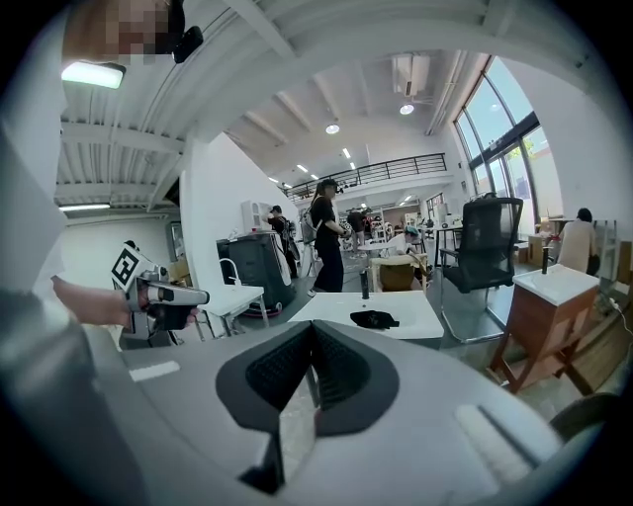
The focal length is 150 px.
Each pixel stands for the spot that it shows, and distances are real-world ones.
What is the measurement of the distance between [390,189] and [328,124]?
3.648 meters

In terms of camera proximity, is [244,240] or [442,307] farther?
[244,240]

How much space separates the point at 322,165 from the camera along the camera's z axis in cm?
621.7

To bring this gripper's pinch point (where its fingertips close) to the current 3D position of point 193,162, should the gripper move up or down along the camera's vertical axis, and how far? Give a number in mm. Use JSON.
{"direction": "up", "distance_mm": 1122}

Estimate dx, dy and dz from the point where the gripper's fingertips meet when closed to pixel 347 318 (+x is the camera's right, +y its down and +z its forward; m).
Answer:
(0.231, 0.405, 0.798)

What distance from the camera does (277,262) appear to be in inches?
81.68

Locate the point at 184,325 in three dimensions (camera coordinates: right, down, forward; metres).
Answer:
(-0.238, 0.144, 0.208)

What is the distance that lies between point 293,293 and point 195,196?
1933 millimetres

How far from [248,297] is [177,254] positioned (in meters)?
2.681

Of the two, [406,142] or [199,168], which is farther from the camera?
[406,142]

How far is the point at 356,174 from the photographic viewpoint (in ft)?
19.692

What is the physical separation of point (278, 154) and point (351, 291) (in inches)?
245.79

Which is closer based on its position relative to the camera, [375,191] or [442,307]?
[442,307]

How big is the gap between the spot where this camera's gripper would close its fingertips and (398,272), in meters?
1.124

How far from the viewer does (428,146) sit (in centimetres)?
454.5

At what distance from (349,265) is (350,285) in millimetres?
1365

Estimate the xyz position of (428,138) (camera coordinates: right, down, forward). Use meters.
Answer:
(4.811, -4.556, 4.461)

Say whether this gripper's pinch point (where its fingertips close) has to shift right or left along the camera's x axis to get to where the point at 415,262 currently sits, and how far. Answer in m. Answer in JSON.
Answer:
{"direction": "right", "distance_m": 0.690}

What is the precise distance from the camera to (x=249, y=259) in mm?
1816

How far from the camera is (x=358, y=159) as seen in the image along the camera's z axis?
587.5cm

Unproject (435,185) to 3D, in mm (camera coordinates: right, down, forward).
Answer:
(4933, -2535, 4774)

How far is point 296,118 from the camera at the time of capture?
4.583 meters

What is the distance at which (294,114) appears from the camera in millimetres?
4383

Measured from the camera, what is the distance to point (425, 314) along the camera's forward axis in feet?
1.937

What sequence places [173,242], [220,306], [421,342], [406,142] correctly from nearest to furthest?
[421,342] → [220,306] → [173,242] → [406,142]

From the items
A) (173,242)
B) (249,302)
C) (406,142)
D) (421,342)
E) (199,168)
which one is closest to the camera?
(421,342)

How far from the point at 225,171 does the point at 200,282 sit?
2.458 m
